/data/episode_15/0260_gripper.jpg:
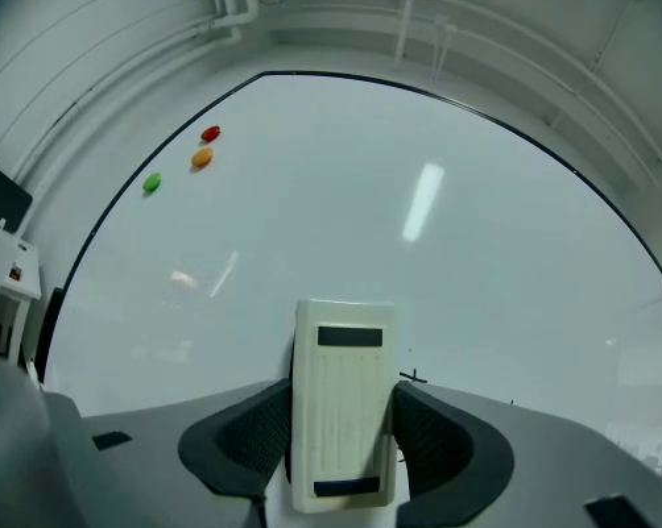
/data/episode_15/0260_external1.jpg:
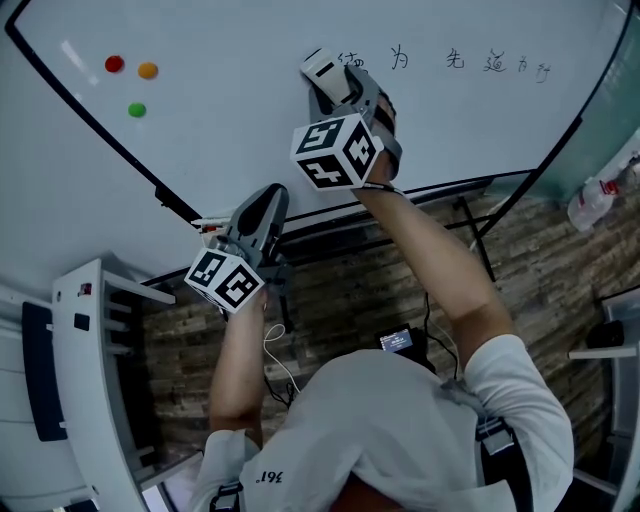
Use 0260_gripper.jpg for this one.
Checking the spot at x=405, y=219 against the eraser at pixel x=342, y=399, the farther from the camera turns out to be the spot at x=405, y=219.
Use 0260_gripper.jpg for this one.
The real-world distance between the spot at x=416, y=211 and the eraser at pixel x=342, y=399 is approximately 0.148 metres.
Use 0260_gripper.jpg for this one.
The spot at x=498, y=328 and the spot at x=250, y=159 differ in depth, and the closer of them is the spot at x=498, y=328.
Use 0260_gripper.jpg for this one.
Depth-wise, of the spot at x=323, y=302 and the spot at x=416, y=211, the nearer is the spot at x=323, y=302.
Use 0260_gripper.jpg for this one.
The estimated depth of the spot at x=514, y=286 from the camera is 0.120 metres.
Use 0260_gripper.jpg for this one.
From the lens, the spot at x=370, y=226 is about 0.153 metres away.
